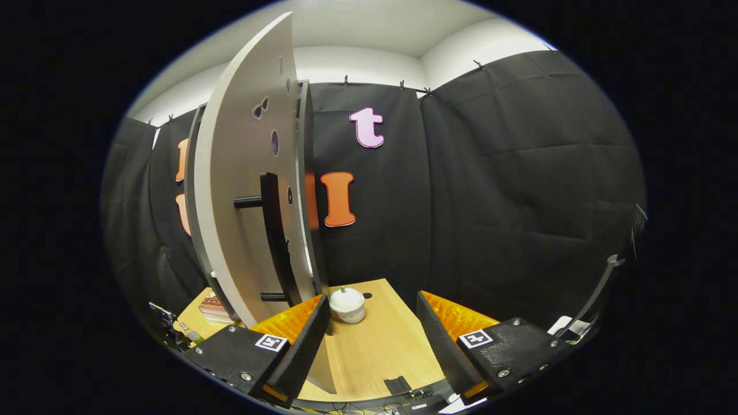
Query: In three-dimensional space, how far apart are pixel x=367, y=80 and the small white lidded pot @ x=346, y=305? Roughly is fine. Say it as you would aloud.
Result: one hundred fifty-two centimetres
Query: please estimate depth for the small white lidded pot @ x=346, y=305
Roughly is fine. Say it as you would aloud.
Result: fifty-eight centimetres
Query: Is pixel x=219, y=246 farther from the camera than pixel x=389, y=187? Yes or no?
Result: no
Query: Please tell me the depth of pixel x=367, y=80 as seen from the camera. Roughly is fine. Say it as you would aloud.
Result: one hundred two centimetres
